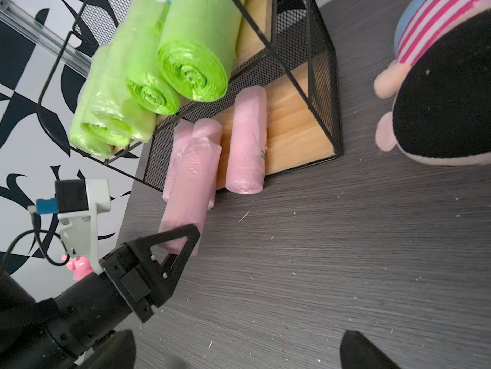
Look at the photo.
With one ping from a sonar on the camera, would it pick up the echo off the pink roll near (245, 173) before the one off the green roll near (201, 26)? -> no
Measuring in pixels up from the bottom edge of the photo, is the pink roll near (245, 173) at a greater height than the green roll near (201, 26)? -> no
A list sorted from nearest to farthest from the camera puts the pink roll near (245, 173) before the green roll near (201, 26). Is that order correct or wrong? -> wrong
